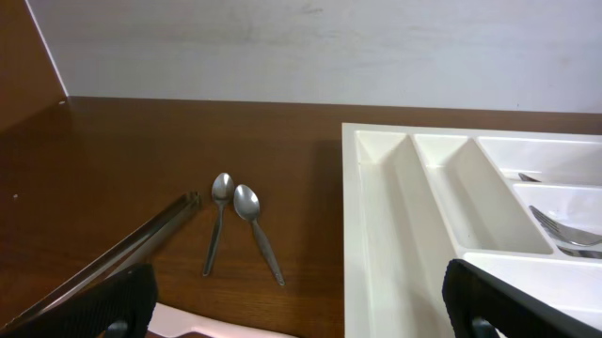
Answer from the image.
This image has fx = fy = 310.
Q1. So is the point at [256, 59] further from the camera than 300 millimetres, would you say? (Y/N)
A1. Y

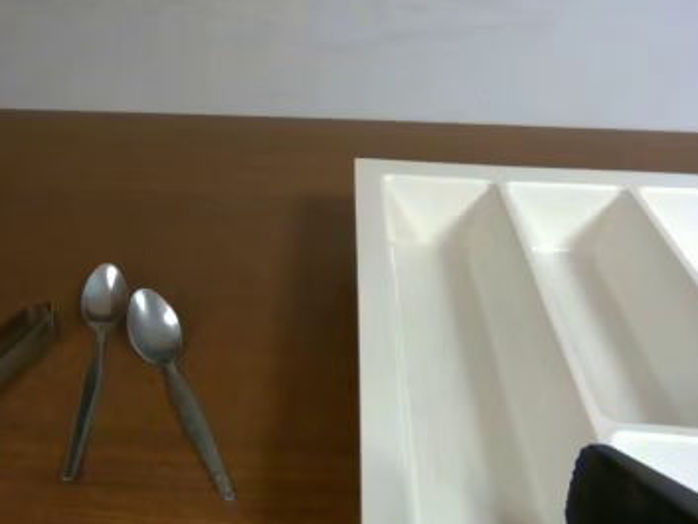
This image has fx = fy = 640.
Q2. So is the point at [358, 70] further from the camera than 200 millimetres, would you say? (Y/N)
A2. Y

